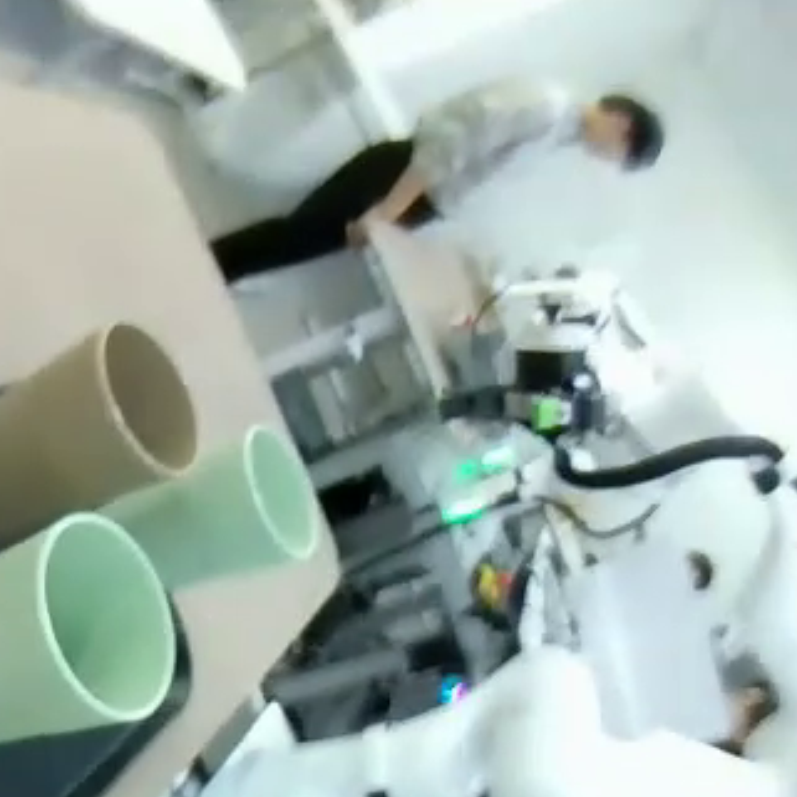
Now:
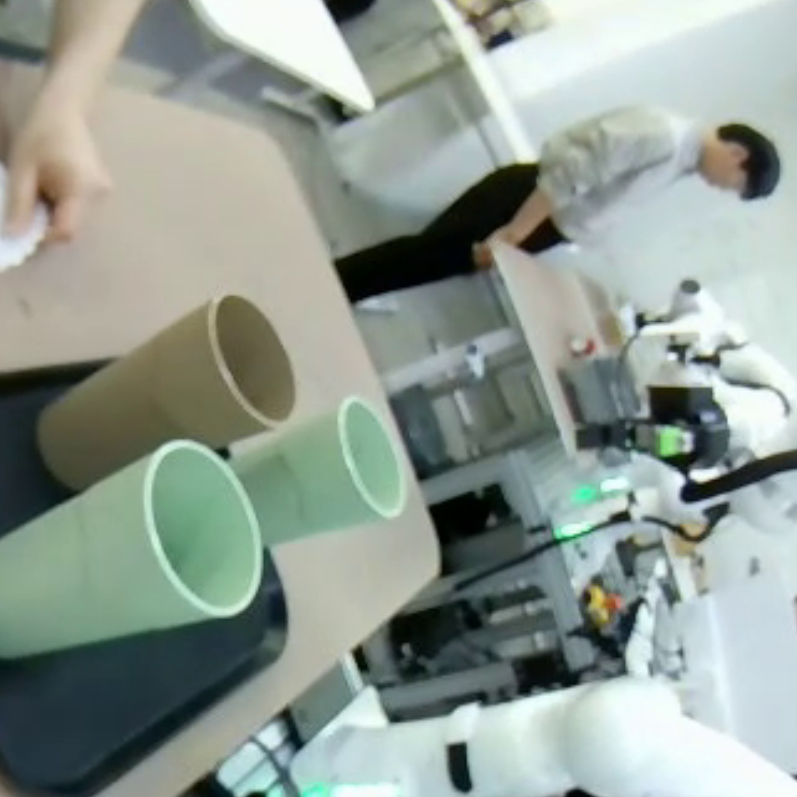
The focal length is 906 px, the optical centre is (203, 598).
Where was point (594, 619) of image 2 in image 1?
[485, 598]
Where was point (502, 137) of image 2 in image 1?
[372, 110]
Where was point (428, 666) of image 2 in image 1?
[318, 654]
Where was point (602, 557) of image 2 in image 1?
[489, 535]
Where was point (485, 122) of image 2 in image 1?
[354, 95]
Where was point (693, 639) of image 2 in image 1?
[587, 611]
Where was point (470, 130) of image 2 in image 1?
[339, 104]
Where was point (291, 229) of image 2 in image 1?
[170, 225]
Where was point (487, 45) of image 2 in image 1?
[357, 18]
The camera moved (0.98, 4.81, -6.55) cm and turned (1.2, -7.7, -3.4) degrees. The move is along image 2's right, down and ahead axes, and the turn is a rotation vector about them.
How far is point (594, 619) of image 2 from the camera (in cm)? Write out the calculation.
In image 1: (485, 598)
Lens distortion: too large to triangulate
Depth by eye ~ 220.4 cm
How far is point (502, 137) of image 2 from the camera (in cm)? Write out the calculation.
In image 1: (372, 110)
Lens distortion: too large to triangulate
Depth by eye ~ 302.7 cm
